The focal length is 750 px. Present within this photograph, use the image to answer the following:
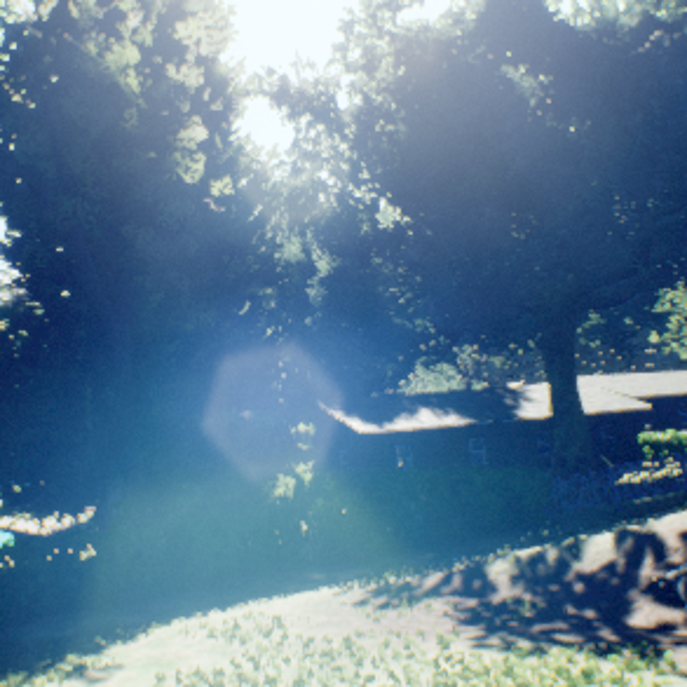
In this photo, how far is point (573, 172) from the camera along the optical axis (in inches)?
1509

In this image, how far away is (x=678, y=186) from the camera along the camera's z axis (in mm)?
41753

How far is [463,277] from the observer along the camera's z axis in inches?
1596

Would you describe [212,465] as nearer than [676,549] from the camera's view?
No

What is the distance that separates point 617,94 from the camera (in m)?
32.8

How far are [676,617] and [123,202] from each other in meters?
20.7

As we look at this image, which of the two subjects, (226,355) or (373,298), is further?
(373,298)

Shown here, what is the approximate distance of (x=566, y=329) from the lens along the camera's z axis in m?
42.1

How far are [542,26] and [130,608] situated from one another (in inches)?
1085

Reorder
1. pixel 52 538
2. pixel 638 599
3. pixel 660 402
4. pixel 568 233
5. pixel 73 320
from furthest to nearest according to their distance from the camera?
pixel 660 402
pixel 568 233
pixel 73 320
pixel 52 538
pixel 638 599

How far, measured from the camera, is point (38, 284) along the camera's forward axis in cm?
2515

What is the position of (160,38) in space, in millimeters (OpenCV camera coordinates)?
(-6864, -11436, 26554)

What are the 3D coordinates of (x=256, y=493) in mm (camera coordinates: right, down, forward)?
(-3631, 5885, 30756)

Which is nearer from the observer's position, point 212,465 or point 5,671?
point 5,671

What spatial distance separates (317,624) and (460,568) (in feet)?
9.85

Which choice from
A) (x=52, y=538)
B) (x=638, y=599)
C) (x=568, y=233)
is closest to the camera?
(x=638, y=599)

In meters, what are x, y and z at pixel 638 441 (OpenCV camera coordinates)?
(20.78, 6.64, 56.35)

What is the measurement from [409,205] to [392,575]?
29.2 metres

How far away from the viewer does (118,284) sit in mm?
25774

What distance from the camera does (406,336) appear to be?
41.7m

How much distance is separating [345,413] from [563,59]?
74.7 ft

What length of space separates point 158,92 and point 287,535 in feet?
42.8

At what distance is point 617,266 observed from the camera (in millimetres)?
39860
